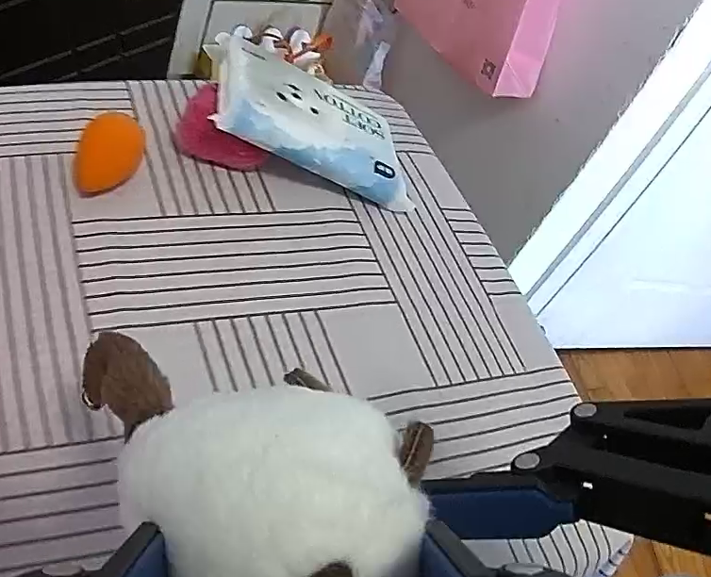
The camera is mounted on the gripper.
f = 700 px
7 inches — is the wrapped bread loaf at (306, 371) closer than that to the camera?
not in frame
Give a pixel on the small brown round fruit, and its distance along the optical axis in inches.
can't see any small brown round fruit
between the spot at (30, 142) and the round white plush toy at (272, 509) which is further from camera
spot at (30, 142)
Point to the tissue pack.
(310, 129)
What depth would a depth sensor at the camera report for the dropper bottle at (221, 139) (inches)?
no dropper bottle in view
is the spot at (669, 420) further away than 10 inches from cam
no
What is the Euclidean distance between the spot at (626, 377) and the spot at (332, 114) (inches)?
47.1
